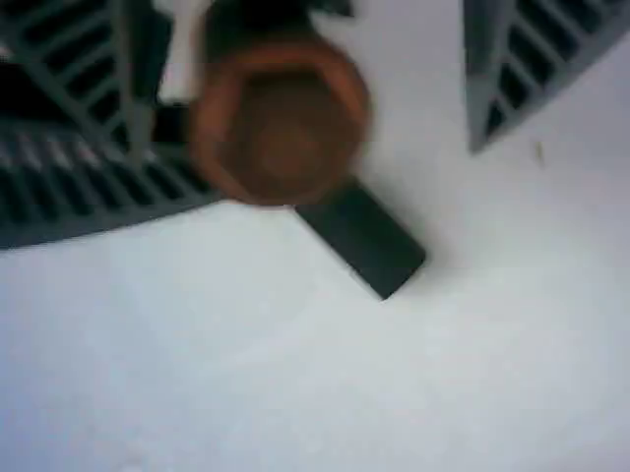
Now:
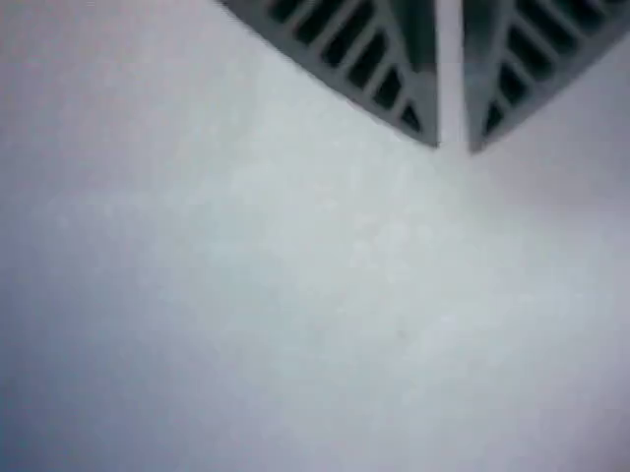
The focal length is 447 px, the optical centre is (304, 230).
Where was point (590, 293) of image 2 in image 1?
[288, 269]
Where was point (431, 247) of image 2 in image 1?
[183, 280]
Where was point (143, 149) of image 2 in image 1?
out of view
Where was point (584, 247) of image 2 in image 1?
[275, 244]
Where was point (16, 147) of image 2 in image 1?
out of view
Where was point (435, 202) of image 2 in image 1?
[176, 252]
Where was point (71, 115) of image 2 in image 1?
out of view
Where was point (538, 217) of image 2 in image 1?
[242, 237]
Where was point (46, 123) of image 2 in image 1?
out of view
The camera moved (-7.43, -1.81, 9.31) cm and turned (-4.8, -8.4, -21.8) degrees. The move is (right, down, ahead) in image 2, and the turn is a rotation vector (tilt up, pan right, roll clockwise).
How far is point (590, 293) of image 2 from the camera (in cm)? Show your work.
In image 1: (288, 269)
Lens distortion: small
With the camera's turn undone = (288, 269) rotated by (4.8, 8.4, 21.8) degrees = (346, 236)
Shift in x = 346 - 590 = -244 px
Pixels from centre = 346 - 304 = 42 px
Depth = (focal length · move right - pixels from centre · move ahead) / shift = (447 · (-7.43) - 42 · 9.31) / (-244) = (-3321.21 - 391.02) / (-244) = -3712.23 / (-244) = 15.2 cm
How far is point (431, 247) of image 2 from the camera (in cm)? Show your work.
In image 1: (183, 280)
Lens distortion: small
With the camera's turn undone = (183, 280) rotated by (4.8, 8.4, 21.8) degrees = (247, 207)
Shift in x = 247 - 431 = -184 px
Pixels from centre = 247 - 304 = -57 px
Depth = (focal length · move right - pixels from centre · move ahead) / shift = (447 · (-7.43) - (-57) · 9.31) / (-184) = (-3321.21 - (-530.67)) / (-184) = -2790.54 / (-184) = 15.2 cm
